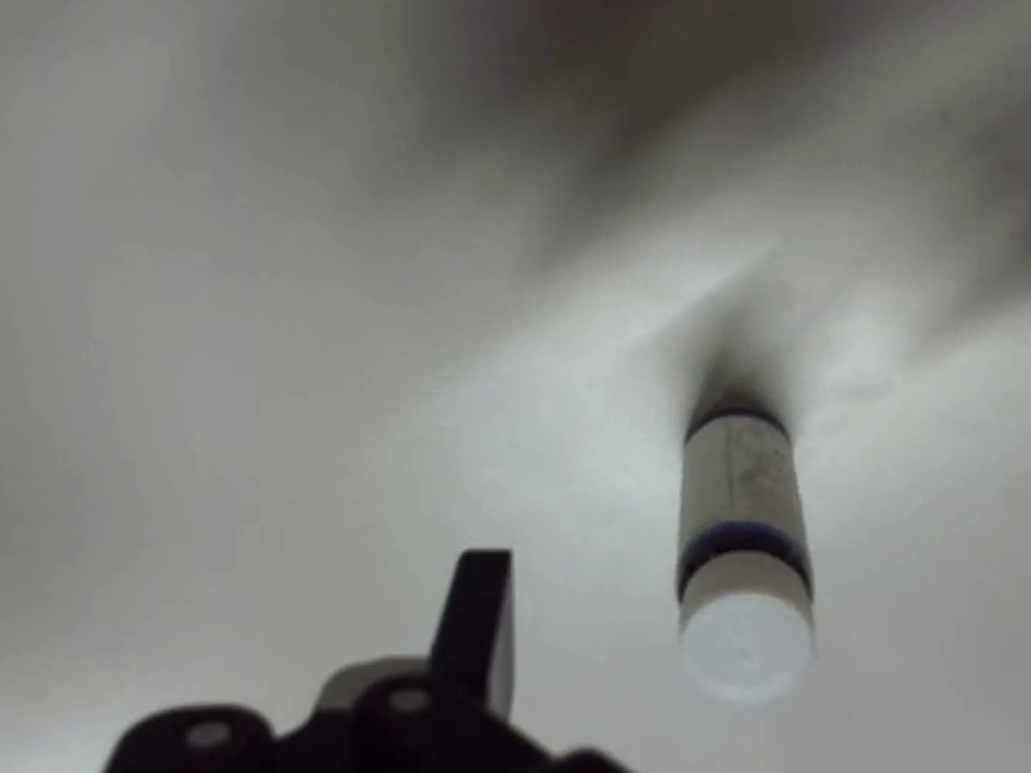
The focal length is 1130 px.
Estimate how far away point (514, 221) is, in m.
0.232
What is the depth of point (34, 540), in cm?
27.3
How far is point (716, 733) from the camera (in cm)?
27.9
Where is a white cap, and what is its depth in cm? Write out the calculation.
Pixel: (746, 599)
Endpoints: (747, 551), (747, 702)
Apparent size = 702 - 551 = 151 px
Physical size ≈ 2.4 cm
Depth = focal length × physical size / apparent size = 1130 × 2.4 / 151 = 18.0 cm
